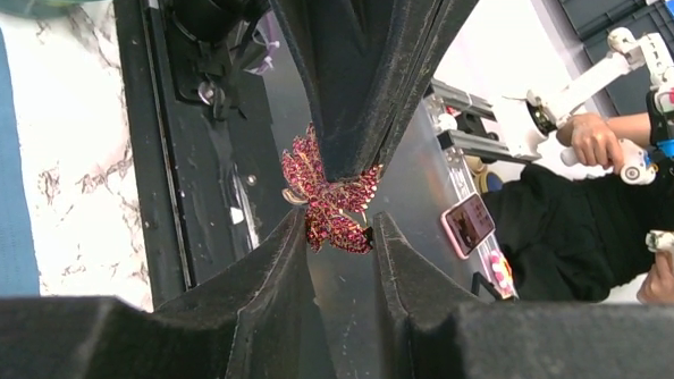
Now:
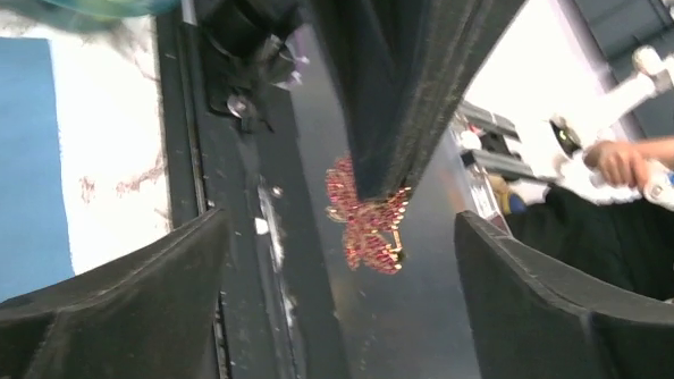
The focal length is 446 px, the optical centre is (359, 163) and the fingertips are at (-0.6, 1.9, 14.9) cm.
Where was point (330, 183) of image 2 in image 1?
[288, 164]
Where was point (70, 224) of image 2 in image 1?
[33, 220]
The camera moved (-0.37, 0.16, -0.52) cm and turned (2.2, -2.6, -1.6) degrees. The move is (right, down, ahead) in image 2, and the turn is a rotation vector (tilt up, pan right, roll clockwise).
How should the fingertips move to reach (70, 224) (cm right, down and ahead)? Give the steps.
Match in image 1: (33, 220)
Lens distortion: small
Corrected for the turn = (33, 220) rotated by (-2.2, 2.6, 1.6) degrees = (60, 227)
Shift in x = 60 − 70 = -10 px
Pixels from centre = 60 − 359 = -299 px
Depth = (focal length × move right − pixels from centre × move ahead) / shift = (446 × (-0.37) − (-299) × (-0.52)) / (-10) = (-165.02 − 155.48) / (-10) = -320.5 / (-10) = 32.0 cm
Right of the camera ≈ -21.0 cm
Down from the camera ≈ 4.4 cm
From the fingertips = (right, down, depth) − fingertips = (-21.0, 4.4, 32.0) − (-0.6, 1.9, 14.9) = (-20.4, 2.5, 17.1) cm
Is that point where the fingertips would close? no
